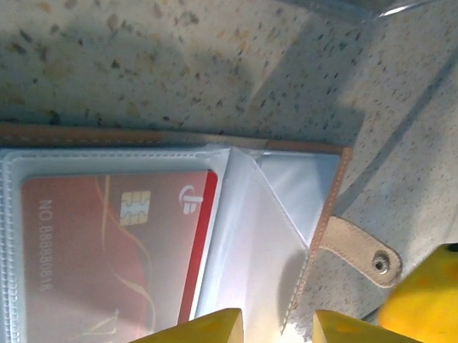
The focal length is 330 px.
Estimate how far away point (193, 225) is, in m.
0.113
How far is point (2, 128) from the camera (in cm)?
7.5
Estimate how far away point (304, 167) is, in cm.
14.2
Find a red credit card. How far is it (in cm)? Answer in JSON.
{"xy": [114, 245], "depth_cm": 9.7}
